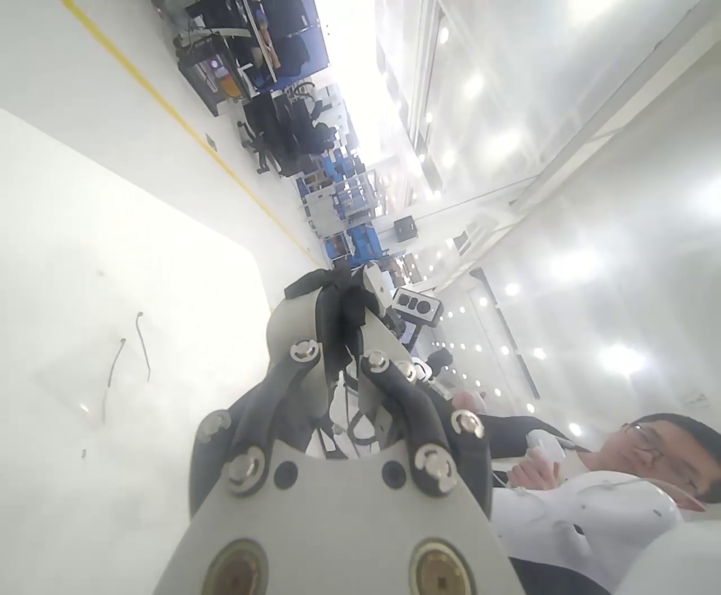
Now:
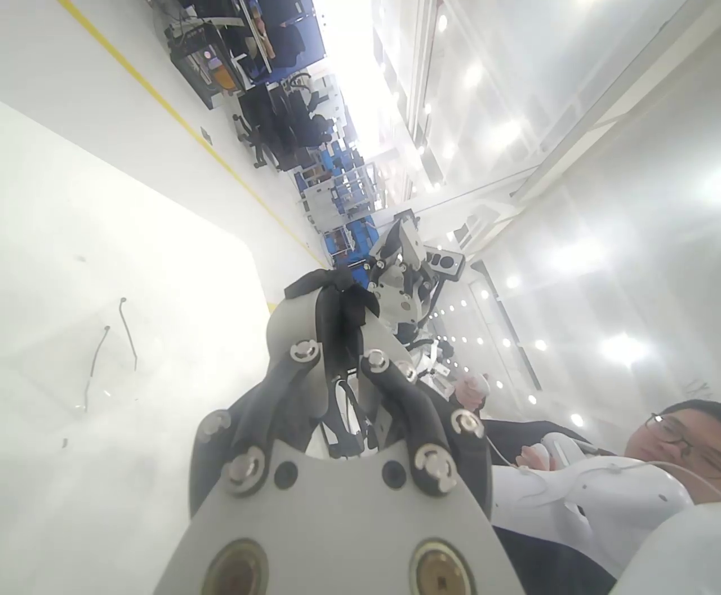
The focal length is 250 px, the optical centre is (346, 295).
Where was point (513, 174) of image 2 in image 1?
[512, 183]
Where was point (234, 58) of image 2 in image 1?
[240, 68]
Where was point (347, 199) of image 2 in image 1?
[348, 205]
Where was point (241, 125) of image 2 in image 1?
[246, 132]
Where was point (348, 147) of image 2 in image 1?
[350, 154]
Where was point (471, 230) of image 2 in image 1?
[470, 237]
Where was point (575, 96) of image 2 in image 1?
[573, 108]
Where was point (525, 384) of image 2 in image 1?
[523, 392]
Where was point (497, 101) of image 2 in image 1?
[497, 112]
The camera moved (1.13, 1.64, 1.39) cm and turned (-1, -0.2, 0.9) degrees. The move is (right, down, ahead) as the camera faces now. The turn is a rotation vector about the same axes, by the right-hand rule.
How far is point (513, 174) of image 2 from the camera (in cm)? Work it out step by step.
In image 1: (512, 183)
Lens distortion: small
With the camera's turn undone = (512, 183) rotated by (1, 0.2, -0.9) degrees = (513, 175)
Disparity in y = 175 - 174 = 1 px, too small to triangulate
Depth ≈ 714.3 cm
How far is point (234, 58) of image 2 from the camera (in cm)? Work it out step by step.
In image 1: (240, 68)
Lens distortion: small
With the camera's turn undone = (240, 68) rotated by (1, 0.2, -0.9) degrees = (236, 62)
Disparity in y = 62 - 58 = 4 px, too small to triangulate
Depth ≈ 245.3 cm
